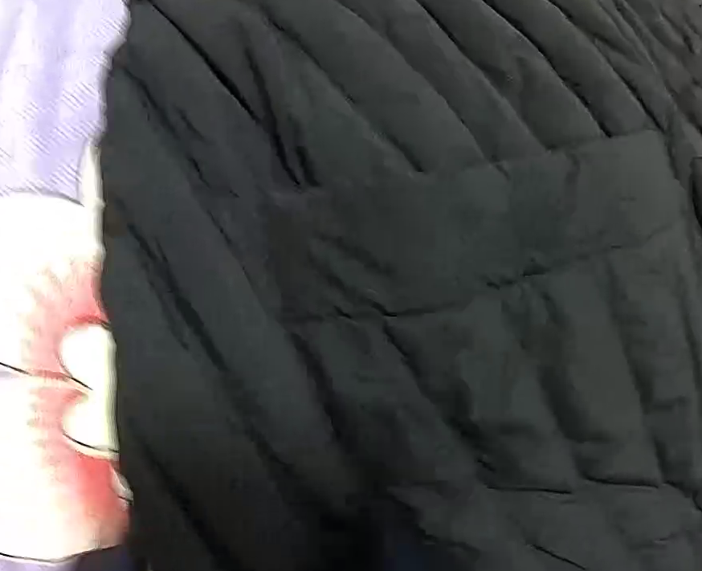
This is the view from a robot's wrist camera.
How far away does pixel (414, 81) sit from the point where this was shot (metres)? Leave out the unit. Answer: 0.130
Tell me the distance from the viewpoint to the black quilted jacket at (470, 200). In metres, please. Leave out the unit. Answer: 0.124
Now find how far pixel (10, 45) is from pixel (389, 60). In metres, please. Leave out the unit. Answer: 0.136
